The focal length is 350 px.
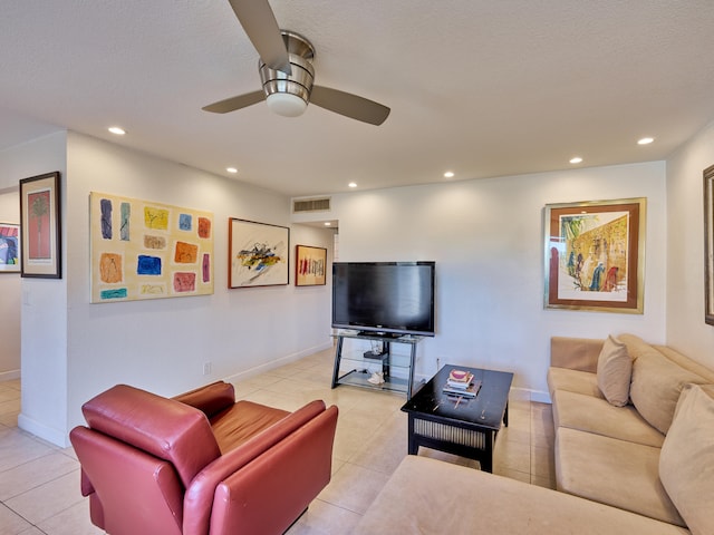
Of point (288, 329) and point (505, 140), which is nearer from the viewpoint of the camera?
point (505, 140)

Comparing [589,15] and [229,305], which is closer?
[589,15]

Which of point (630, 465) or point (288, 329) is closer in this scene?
point (630, 465)

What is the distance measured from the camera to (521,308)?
3.74 metres

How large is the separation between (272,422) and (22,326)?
8.08 feet

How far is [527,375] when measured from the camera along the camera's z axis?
12.2 ft

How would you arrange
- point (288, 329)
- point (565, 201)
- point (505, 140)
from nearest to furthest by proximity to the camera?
point (505, 140) → point (565, 201) → point (288, 329)

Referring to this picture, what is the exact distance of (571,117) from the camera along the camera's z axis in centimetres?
234

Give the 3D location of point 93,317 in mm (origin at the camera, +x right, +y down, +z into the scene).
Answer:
(-2155, 406, 2828)

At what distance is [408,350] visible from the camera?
4297mm

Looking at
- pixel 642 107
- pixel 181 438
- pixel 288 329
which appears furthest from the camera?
pixel 288 329

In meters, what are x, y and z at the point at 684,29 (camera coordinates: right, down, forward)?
(1.39, -1.01, 1.47)

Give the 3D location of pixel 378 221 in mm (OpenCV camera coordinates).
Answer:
(284, -603, 4512)

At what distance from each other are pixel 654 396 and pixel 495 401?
0.89 metres

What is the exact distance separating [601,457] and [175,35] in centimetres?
287

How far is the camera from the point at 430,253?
4.20 metres

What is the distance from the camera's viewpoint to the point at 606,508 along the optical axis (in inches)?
53.3

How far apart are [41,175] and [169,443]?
2780mm

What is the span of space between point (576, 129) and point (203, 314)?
12.6 feet

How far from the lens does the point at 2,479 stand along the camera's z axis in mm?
2244

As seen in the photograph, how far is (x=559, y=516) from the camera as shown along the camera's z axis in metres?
1.30

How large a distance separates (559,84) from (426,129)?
90 centimetres

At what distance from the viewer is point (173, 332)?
3.48m
